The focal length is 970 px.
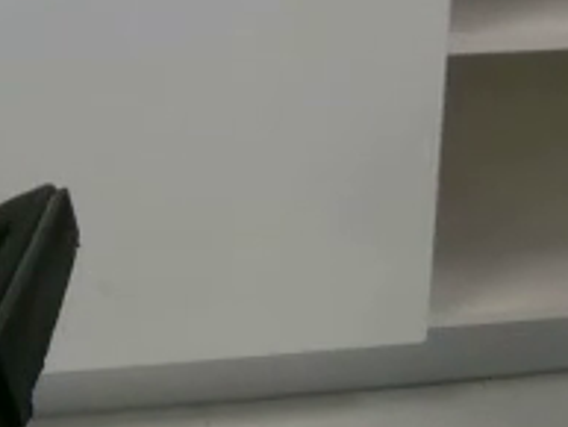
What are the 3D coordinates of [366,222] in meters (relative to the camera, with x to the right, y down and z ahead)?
(0.071, 0.009, 0.812)

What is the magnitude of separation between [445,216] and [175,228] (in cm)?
31.9

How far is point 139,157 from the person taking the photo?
77.1 cm

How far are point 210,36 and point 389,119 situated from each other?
0.493 feet

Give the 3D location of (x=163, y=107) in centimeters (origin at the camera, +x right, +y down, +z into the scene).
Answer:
(-8.6, -7.7, 74.6)

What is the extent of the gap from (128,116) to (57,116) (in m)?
0.05

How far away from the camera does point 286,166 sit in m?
0.78

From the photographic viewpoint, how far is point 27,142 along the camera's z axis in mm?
759

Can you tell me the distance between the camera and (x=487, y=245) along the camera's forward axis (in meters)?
0.97

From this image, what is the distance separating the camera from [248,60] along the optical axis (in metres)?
0.73

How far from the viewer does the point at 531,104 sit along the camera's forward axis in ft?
3.69

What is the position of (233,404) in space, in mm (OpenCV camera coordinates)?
(-47, 195, 989)

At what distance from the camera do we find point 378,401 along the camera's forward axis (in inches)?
38.67

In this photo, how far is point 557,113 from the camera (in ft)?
3.65

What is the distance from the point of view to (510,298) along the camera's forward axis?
3.017 feet
